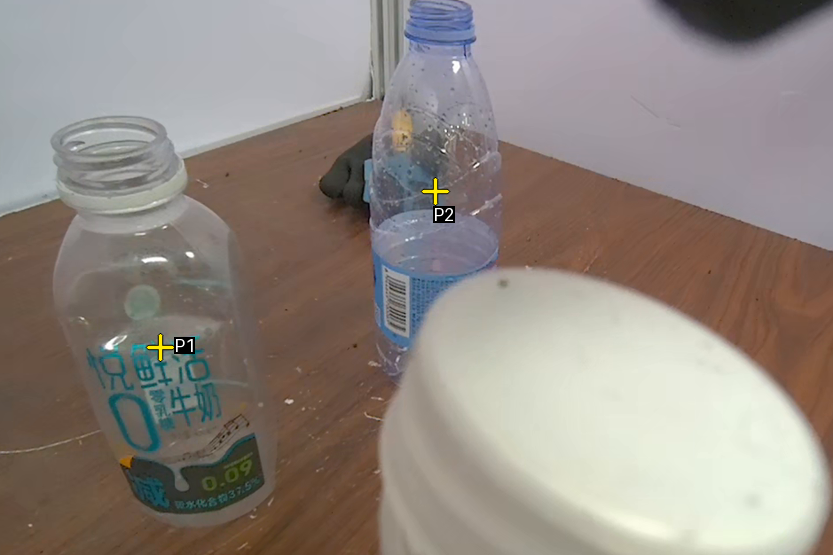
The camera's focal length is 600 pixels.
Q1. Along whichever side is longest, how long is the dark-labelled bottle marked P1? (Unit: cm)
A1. 16.2 cm

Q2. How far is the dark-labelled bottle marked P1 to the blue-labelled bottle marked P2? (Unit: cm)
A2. 13.6 cm

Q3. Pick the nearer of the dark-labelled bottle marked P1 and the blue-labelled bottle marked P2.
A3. the dark-labelled bottle

